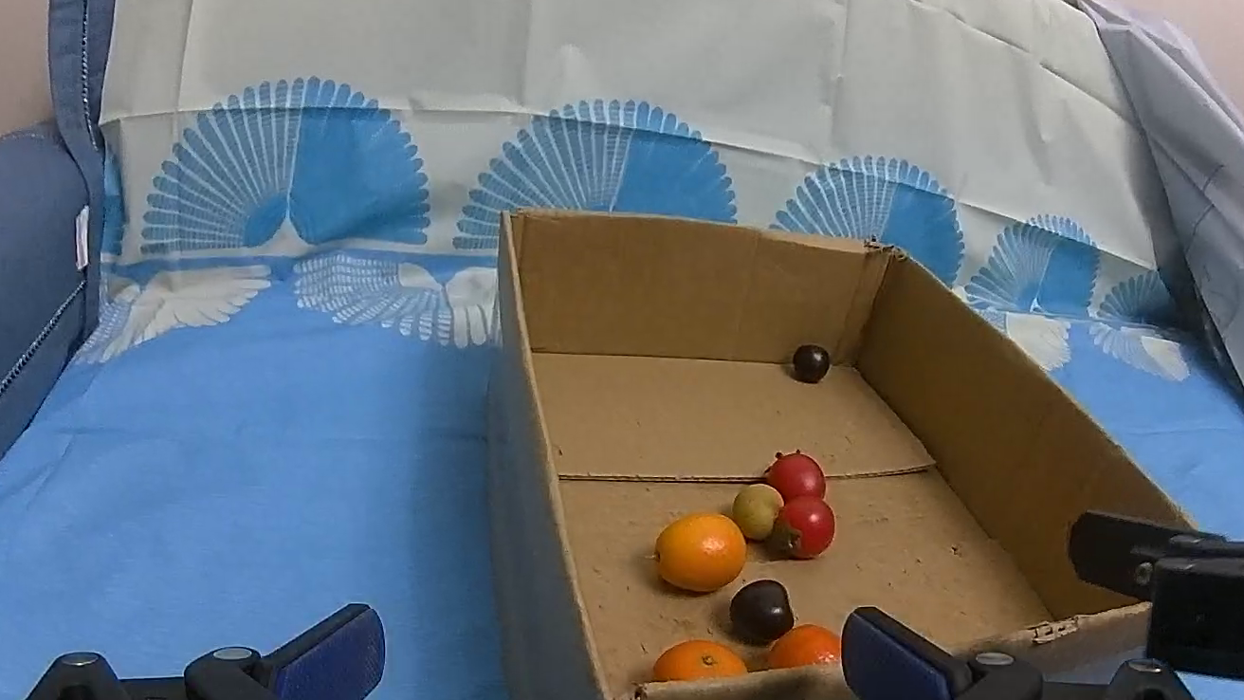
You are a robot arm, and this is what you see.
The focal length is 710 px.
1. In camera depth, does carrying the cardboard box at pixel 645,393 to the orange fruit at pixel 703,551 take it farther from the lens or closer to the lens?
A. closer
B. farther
A
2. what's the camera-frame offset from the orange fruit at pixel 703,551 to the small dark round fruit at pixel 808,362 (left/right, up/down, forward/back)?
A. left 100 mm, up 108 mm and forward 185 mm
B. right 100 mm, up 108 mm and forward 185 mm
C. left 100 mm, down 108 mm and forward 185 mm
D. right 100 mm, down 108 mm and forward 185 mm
B
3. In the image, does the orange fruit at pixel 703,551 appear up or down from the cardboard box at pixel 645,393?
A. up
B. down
B
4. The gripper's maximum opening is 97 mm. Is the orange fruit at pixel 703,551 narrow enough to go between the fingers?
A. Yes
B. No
A
